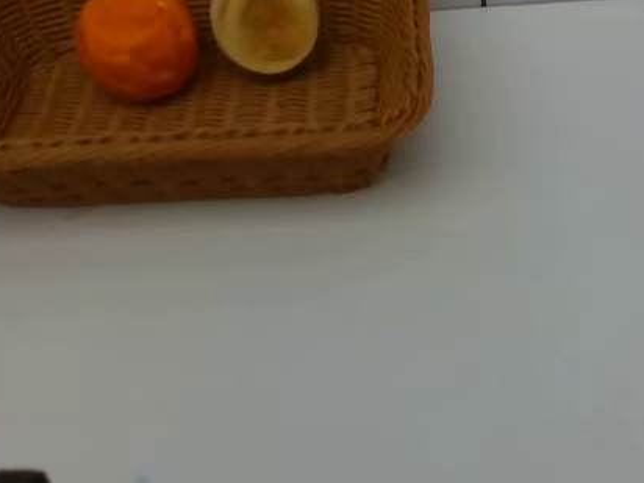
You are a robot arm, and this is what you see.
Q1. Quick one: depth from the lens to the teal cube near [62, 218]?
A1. Not in this picture

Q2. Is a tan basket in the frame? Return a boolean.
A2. True

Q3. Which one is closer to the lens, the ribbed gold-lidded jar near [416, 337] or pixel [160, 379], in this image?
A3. Not found

